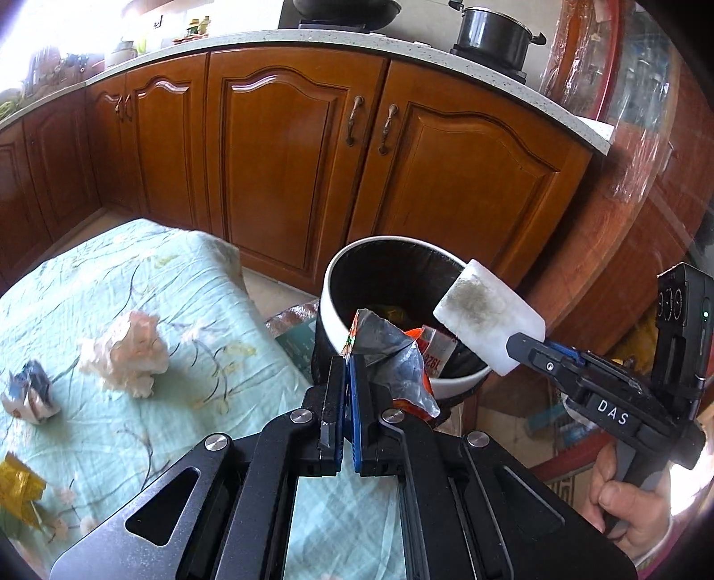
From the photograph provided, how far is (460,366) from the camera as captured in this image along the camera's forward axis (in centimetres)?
31.4

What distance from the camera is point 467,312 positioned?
0.610 ft

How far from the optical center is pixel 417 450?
0.203ft

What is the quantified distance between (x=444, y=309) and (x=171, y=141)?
0.90 meters

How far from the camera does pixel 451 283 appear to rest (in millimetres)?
344

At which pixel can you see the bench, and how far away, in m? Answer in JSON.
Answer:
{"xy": [134, 277], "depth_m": 0.247}

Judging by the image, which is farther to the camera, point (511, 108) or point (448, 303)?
point (511, 108)

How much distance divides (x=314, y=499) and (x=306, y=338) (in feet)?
1.17

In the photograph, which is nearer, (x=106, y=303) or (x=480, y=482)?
(x=480, y=482)

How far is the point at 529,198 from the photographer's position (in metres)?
0.46

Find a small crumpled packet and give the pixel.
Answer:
(31, 395)

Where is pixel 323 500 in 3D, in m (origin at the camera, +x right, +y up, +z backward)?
(-0.014, -0.140, -0.148)

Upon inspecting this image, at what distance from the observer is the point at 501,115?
374 mm

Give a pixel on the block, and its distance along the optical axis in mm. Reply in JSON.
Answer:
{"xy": [487, 317], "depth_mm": 177}

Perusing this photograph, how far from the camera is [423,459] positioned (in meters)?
0.06

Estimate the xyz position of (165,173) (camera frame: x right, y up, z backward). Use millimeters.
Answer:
(-607, 410, -732)

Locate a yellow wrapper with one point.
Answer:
(18, 486)

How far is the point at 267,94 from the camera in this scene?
0.49 meters

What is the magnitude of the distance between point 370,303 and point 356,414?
1.027 ft

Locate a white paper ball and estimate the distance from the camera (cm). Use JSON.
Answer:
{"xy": [127, 353], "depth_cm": 14.4}

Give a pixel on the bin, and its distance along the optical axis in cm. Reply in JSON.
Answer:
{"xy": [328, 304], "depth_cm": 23.8}

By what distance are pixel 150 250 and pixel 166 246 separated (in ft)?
0.08

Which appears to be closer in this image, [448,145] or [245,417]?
[245,417]
